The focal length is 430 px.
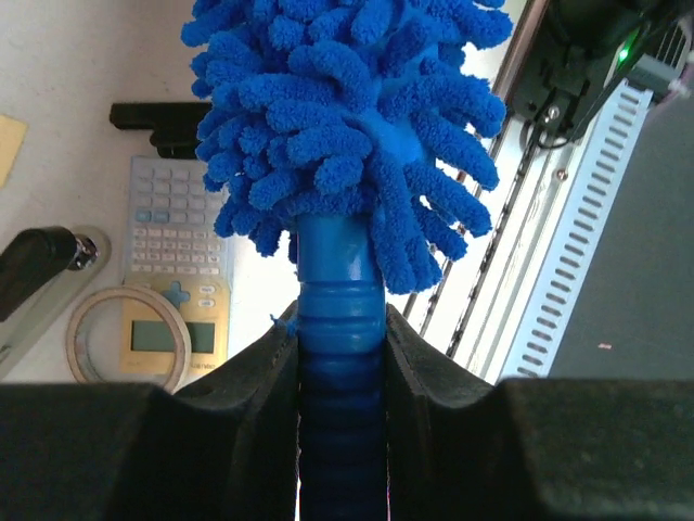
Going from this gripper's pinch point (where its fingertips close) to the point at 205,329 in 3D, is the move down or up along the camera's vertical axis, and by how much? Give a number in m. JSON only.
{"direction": "down", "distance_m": 0.033}

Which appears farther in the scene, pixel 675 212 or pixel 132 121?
pixel 675 212

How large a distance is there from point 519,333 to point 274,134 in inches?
12.15

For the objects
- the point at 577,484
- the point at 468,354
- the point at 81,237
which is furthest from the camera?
the point at 468,354

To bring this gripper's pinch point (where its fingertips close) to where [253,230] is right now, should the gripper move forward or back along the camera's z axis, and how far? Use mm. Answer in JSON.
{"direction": "back", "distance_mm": 25}

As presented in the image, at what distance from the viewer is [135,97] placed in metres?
0.328

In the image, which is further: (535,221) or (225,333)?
(535,221)

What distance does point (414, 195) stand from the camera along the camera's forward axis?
10.9 cm

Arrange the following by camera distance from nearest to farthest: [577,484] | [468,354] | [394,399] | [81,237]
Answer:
[577,484] < [394,399] < [81,237] < [468,354]

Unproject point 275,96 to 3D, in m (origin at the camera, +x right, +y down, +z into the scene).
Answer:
(-0.017, -0.039, 0.100)

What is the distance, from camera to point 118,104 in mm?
323

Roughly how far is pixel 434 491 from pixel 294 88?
8.8 cm

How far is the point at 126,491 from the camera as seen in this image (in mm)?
33

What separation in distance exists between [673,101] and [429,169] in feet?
1.289

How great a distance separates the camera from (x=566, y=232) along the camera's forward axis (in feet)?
1.174

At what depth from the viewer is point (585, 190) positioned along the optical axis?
360mm

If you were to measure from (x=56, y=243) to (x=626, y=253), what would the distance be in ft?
1.431

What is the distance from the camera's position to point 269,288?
334 mm

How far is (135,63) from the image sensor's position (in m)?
0.329

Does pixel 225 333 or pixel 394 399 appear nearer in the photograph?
pixel 394 399

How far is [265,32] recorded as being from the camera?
10.9cm

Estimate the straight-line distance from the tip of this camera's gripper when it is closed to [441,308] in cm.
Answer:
21.5

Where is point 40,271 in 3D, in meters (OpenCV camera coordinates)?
(-0.198, 0.008, 0.272)

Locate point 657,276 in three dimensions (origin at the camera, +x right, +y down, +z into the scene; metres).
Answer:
(0.268, 0.014, 0.364)

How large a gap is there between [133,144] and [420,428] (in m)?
0.337

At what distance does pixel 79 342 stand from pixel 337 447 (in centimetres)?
28.7

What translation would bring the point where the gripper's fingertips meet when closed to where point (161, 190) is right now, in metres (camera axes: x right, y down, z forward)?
(-0.135, -0.069, 0.162)
